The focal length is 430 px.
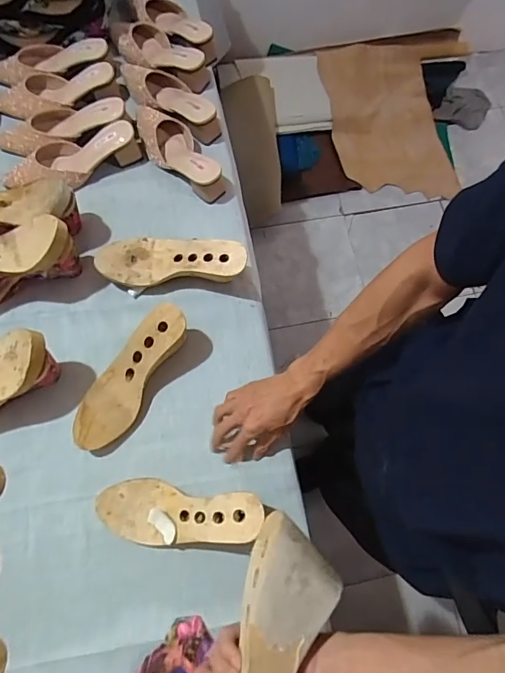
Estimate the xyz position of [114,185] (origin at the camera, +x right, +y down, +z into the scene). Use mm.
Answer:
(-258, -292, 830)

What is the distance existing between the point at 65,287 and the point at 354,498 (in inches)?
24.12

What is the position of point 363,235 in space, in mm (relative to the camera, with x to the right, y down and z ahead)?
(458, -419, 1717)

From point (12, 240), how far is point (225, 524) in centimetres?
53.5

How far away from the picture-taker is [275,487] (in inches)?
26.05

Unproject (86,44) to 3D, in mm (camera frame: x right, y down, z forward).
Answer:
(-331, -597, 871)

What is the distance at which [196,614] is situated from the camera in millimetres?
620

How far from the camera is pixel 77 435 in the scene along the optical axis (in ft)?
2.202

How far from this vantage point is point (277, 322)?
1.557m

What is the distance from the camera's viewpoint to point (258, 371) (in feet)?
2.367

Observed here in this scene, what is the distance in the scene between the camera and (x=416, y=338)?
0.521m

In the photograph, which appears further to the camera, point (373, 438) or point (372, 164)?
point (372, 164)

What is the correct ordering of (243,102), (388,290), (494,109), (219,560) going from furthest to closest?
(494,109)
(243,102)
(219,560)
(388,290)

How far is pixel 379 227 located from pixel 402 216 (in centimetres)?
10.5

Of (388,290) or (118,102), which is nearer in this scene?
(388,290)

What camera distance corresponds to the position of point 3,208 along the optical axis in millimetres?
727

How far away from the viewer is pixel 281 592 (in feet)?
1.252

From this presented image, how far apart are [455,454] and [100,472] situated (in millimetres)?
521

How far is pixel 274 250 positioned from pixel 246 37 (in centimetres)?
96.7

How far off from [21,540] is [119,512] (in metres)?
0.149

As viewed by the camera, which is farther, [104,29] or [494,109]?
[494,109]

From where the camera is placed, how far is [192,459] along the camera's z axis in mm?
683

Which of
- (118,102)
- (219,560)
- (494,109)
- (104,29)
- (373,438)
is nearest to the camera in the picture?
(373,438)
